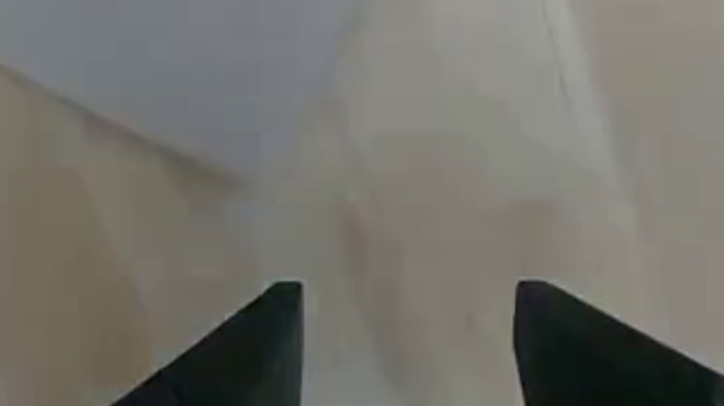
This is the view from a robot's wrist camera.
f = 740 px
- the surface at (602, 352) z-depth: 8.1 cm
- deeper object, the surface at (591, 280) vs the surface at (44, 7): the surface at (591, 280)
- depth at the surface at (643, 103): 13.3 cm
